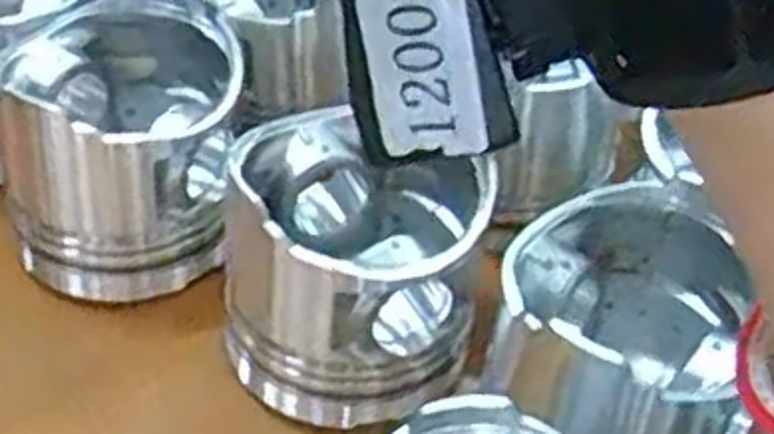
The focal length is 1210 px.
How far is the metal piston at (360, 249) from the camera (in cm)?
43.1
